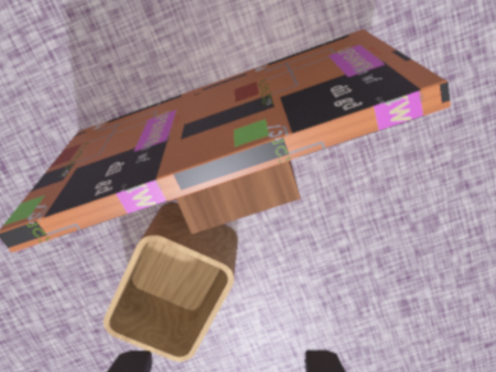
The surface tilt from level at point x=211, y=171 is 12°.
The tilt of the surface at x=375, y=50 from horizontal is 78°.
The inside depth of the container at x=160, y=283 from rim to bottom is 44 mm.
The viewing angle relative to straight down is 18°.
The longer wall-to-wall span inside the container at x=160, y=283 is 60 mm.
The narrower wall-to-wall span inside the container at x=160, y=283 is 47 mm.
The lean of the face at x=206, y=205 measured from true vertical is 90°.
